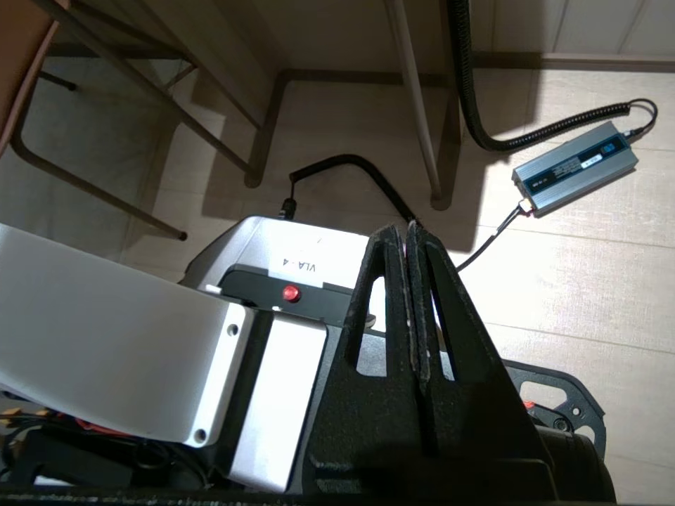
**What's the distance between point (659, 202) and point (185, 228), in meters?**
~1.097 meters

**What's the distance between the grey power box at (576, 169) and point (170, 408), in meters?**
~0.859 meters

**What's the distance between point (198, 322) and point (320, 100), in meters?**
~0.890 meters

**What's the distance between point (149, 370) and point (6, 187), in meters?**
~1.404 meters

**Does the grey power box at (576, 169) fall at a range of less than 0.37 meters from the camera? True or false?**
False

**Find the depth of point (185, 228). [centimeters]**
Close to 120.2 centimeters.

